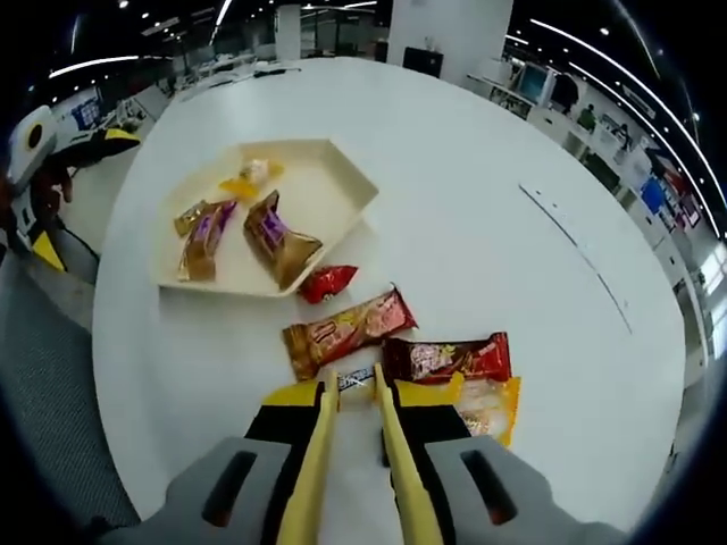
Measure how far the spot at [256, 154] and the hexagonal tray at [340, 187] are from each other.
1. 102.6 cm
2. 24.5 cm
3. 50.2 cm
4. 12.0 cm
4
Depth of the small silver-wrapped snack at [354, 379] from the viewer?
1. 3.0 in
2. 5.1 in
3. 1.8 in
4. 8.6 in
2
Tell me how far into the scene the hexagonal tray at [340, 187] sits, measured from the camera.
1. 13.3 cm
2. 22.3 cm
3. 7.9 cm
2
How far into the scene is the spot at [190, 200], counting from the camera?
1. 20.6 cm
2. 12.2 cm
1
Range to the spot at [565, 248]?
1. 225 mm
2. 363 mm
1
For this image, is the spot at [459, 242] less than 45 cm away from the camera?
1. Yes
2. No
1
